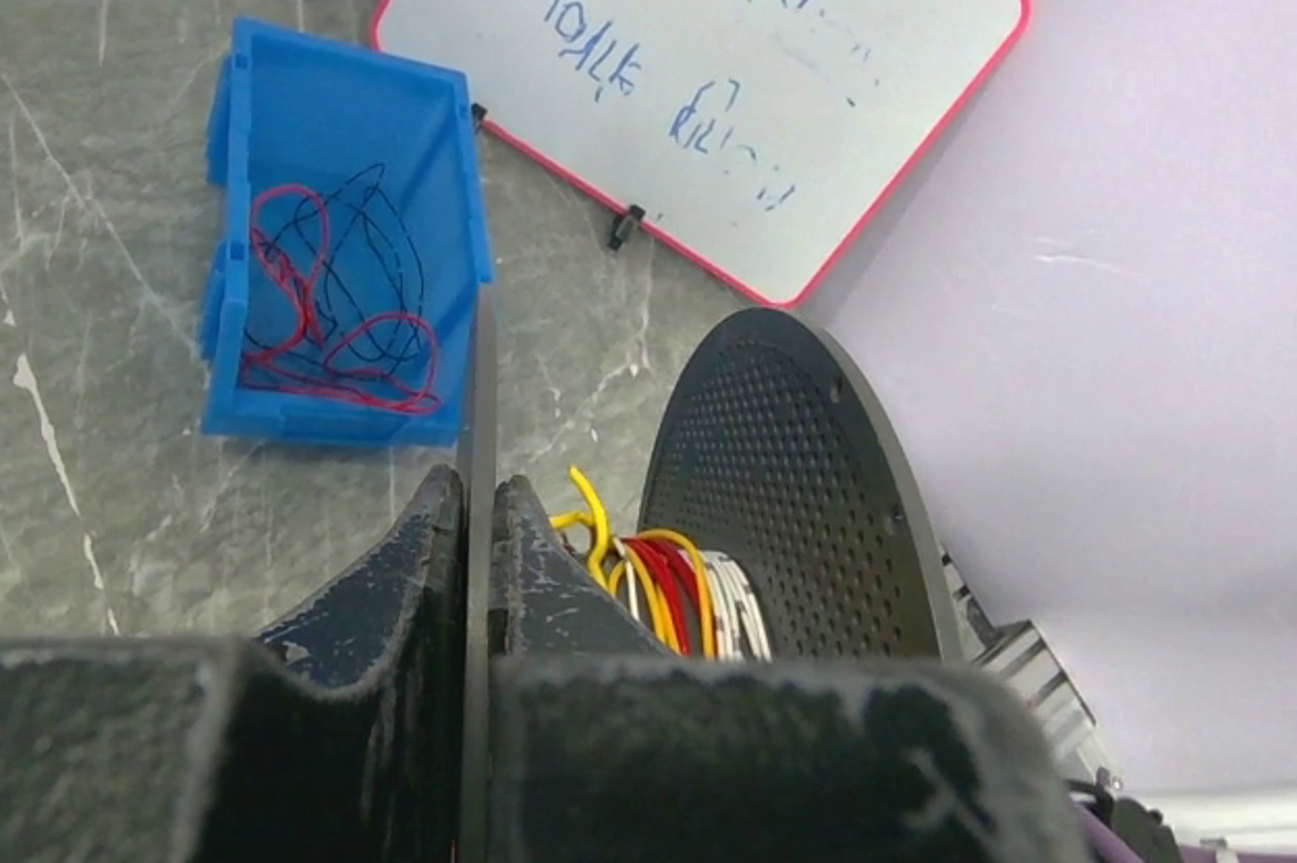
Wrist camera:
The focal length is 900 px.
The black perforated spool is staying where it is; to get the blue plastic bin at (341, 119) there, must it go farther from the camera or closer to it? Closer.
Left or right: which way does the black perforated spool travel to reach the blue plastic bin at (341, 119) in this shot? Left.
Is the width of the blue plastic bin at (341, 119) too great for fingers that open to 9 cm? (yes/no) Yes.
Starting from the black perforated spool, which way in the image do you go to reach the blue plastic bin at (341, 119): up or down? Up.
